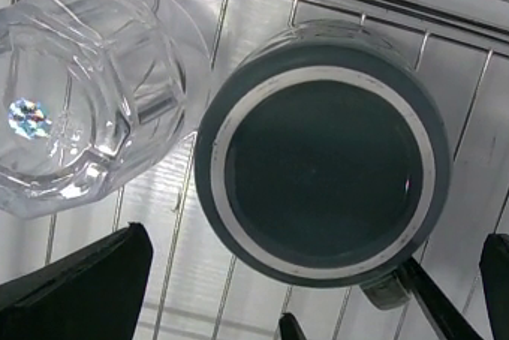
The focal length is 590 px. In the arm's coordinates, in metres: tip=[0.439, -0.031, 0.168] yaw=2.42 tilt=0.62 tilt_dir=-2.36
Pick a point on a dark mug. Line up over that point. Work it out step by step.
Dark mug: at (322, 171)
Where the gripper would land: (314, 197)
Error right in the picture ~ 0.003 m
Error up in the picture ~ 0.008 m
Picture right, in the arm's axes = (cos(yaw), sin(yaw)) = (cos(2.42), sin(2.42)) = (-0.751, 0.661)
Picture up, in the arm's axes = (-sin(yaw), cos(yaw)) = (-0.661, -0.751)
Move = error right * picture right + error up * picture up = 0.003 * (-0.751, 0.661) + 0.008 * (-0.661, -0.751) = (-0.008, -0.004) m
New position = tip + move = (0.439, -0.031) + (-0.008, -0.004) = (0.431, -0.035) m
Distance to move = sqrt((-0.008)**2 + (-0.004)**2) = 0.009 m
Lined up before the move (within 0.02 m)? 0.009 < 0.02, so yes
